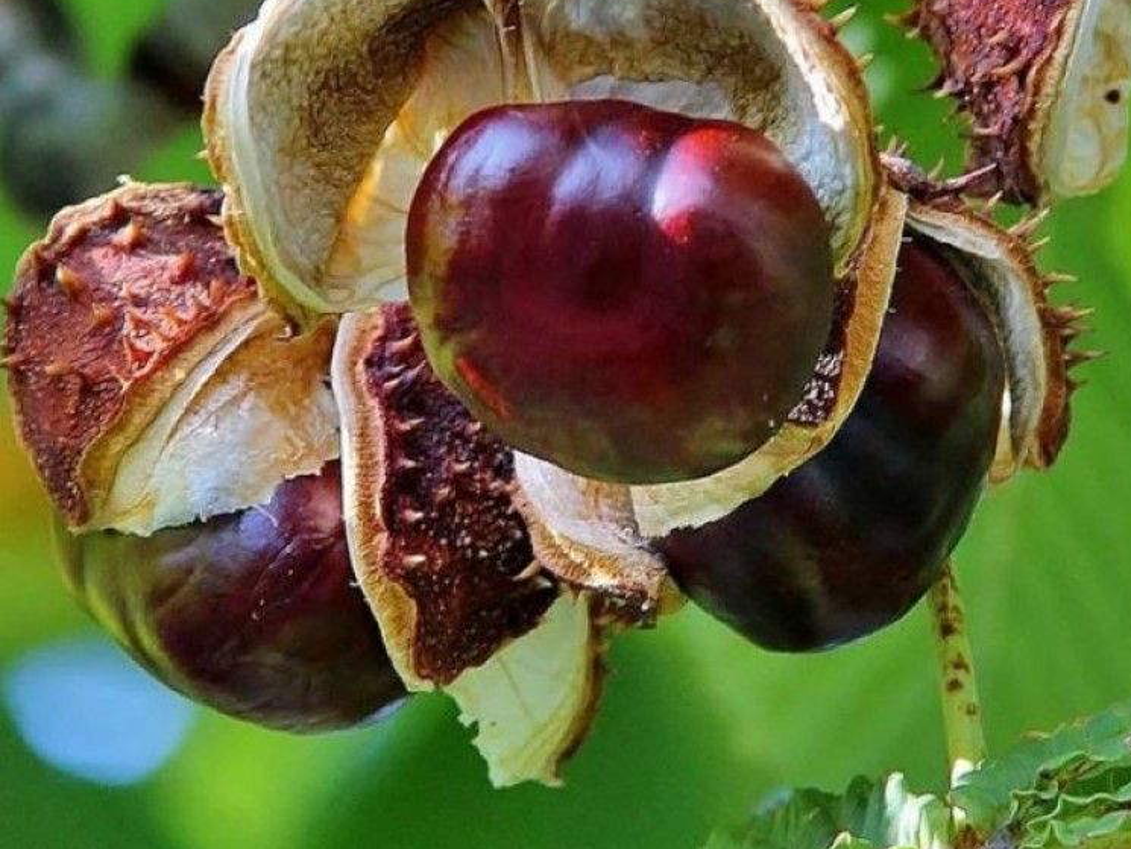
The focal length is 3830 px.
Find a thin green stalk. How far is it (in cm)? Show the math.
Pixel: (955, 678)
Edge pixels: (945, 565), (966, 775)
Size in the image = sqrt((966 - 945)^2 + (775 - 565)^2) = 211 px
True size: about 1.8 cm
Depth = focal length * true size / size in the image = 3830 * 1.8 / 211 = 32.7 cm
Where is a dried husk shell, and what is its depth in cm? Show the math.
Pixel: (462, 52)
Edge pixels: (204, 129), (828, 31)
Size in the image = sqrt((828 - 204)^2 + (129 - 31)^2) = 632 px
True size: about 4.9 cm
Depth = focal length * true size / size in the image = 3830 * 4.9 / 632 = 29.7 cm
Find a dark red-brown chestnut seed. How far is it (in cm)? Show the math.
Pixel: (620, 283)
Edge pixels: (409, 213), (817, 356)
Size in the image = sqrt((817 - 409)^2 + (356 - 213)^2) = 432 px
True size: about 3.2 cm
Depth = focal length * true size / size in the image = 3830 * 3.2 / 432 = 28.4 cm
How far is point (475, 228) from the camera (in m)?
0.282
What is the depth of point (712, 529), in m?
0.314
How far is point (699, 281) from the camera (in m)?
0.280
